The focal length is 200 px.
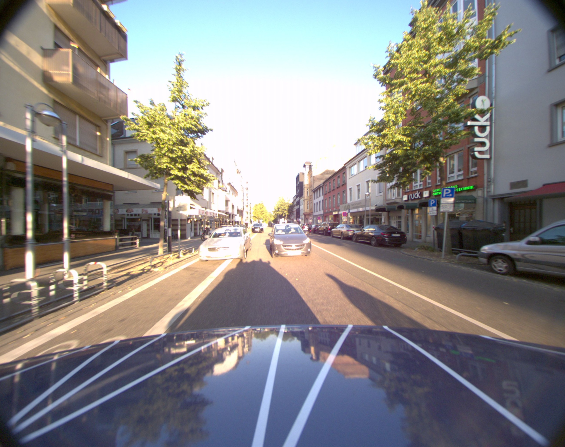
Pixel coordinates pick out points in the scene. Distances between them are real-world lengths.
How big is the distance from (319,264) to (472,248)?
22.5ft

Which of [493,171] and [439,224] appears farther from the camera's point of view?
[439,224]

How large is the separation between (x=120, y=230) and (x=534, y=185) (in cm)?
3061

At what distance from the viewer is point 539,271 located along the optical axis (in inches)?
195

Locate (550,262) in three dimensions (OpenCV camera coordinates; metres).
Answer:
(6.38, 0.87, 4.74)

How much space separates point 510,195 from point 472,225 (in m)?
2.79

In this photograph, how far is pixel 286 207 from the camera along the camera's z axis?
63392 millimetres

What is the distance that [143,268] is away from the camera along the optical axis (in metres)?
7.80

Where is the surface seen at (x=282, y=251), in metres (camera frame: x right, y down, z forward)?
(-0.05, 1.04, 7.84)

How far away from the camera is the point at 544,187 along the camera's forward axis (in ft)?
26.4

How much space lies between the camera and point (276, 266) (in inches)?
295

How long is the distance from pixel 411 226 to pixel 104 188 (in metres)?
20.2

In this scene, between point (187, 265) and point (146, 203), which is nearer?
point (187, 265)

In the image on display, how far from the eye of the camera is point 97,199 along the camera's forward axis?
9833 millimetres

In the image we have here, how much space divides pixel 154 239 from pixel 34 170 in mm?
14223

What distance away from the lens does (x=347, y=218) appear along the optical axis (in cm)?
2401

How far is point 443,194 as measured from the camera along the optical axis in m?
8.17

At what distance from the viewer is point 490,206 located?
10185 millimetres

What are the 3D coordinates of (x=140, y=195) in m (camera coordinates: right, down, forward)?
(-14.85, -3.14, 20.55)

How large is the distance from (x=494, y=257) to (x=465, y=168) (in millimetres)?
8033

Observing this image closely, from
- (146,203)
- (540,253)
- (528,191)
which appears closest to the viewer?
(540,253)

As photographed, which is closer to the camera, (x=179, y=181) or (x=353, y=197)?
(x=179, y=181)

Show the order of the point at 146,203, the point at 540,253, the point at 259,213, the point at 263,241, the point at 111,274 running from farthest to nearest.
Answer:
the point at 259,213 > the point at 146,203 > the point at 263,241 > the point at 111,274 > the point at 540,253
